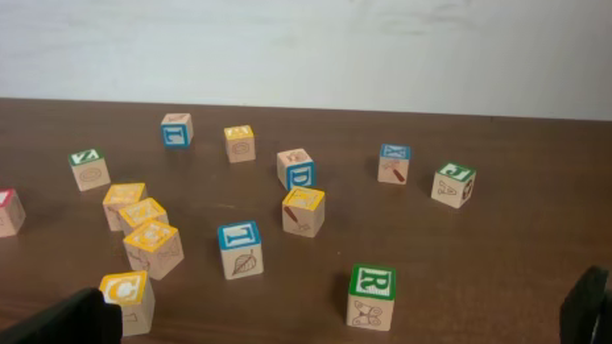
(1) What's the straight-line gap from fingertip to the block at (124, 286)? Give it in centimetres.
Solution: Around 23.8 centimetres to the block at (124, 286).
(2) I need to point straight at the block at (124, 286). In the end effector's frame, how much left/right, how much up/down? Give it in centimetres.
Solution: The gripper should go 13.1 centimetres left and 12.7 centimetres down.
